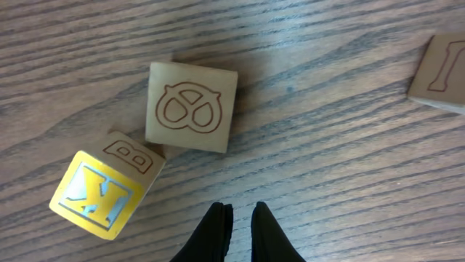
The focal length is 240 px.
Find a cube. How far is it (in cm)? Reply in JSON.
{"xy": [112, 173], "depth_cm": 9.0}
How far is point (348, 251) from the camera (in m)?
0.134
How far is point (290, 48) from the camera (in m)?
0.107
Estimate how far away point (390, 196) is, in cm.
12.5
